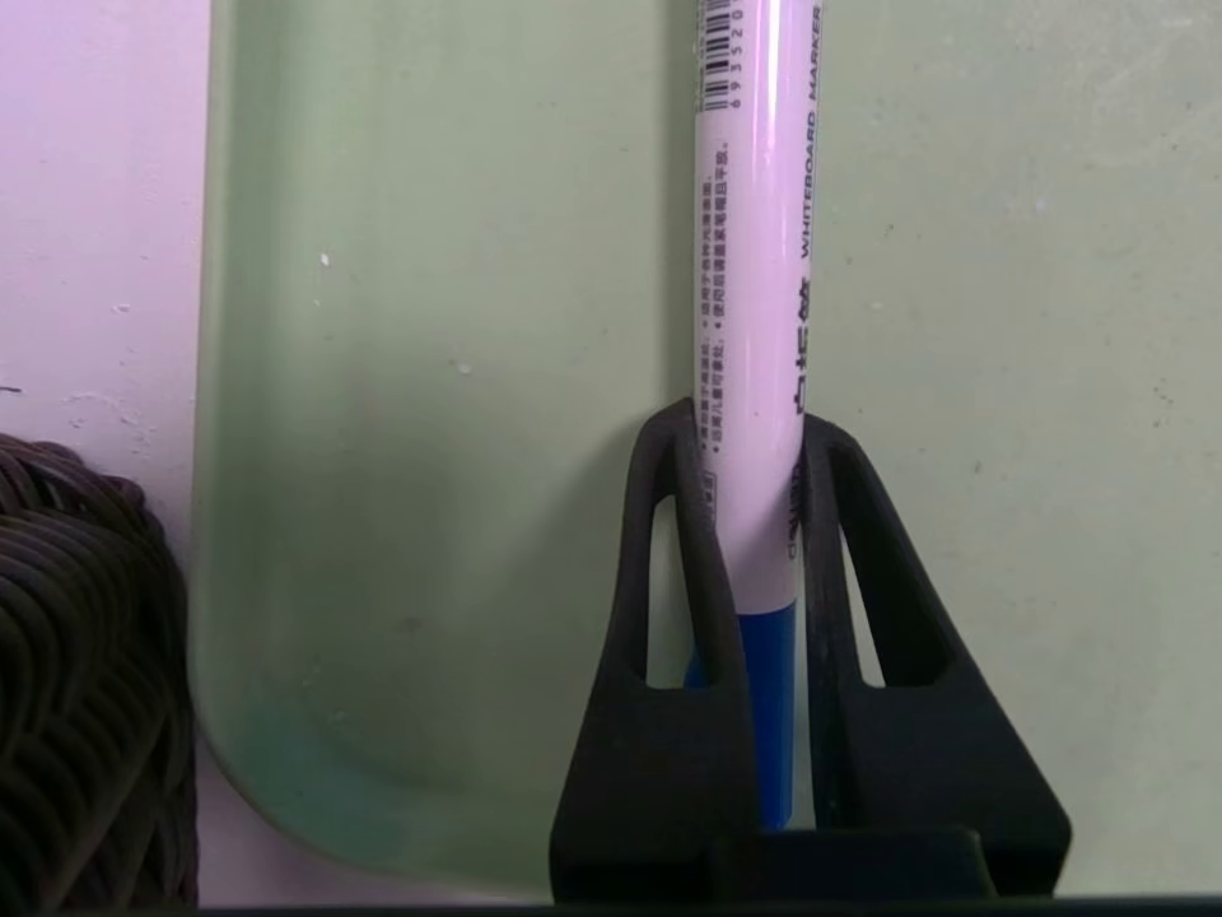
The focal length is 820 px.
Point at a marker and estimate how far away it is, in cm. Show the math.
Position in the image: (755, 320)
Opposite edges: (695, 412), (803, 414)
Apparent size = √((803 − 695)² + (414 − 412)²) = 108 px
True size ≈ 1.4 cm
Depth = focal length × true size ÷ apparent size = 820 × 1.4 ÷ 108 = 10.6 cm
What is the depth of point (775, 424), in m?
0.105
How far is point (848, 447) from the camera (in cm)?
10.8
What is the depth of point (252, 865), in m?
0.149
